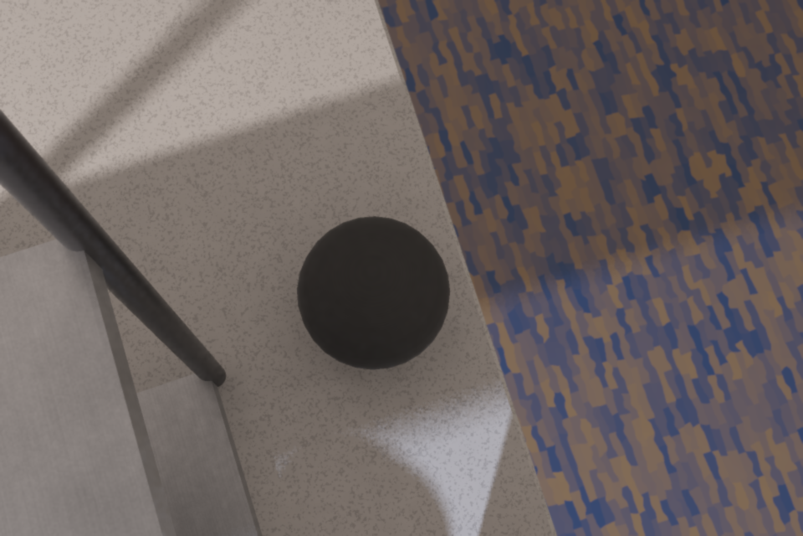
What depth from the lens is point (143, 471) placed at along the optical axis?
258 mm

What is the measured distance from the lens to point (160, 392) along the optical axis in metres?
0.46

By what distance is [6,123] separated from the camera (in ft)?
0.69

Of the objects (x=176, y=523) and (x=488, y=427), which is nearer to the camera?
(x=176, y=523)

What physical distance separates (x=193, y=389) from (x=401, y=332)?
10.0 cm

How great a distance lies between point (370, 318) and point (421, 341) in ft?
0.09

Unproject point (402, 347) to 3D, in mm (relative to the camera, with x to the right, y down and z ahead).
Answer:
(1, 33, 435)

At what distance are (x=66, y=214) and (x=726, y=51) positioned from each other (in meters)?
1.39

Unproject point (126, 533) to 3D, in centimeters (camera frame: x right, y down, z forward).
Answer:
(-6.7, 6.5, 25.4)

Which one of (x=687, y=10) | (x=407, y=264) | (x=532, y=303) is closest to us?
(x=407, y=264)

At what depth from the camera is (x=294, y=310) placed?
488 millimetres

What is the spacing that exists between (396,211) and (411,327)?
89mm

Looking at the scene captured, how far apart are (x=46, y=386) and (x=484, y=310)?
3.740ft

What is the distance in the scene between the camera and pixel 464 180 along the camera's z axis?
143.7cm

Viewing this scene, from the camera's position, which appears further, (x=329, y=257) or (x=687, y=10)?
(x=687, y=10)

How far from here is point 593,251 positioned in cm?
140.9

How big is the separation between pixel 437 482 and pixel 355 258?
113 mm

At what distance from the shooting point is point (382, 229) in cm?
43.7

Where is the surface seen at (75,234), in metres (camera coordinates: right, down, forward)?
(-0.082, -0.008, 0.263)

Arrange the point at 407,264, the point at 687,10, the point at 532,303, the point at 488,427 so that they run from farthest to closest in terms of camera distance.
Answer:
the point at 687,10
the point at 532,303
the point at 488,427
the point at 407,264

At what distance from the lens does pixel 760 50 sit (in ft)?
4.90

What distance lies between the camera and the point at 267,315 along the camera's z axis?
488 millimetres
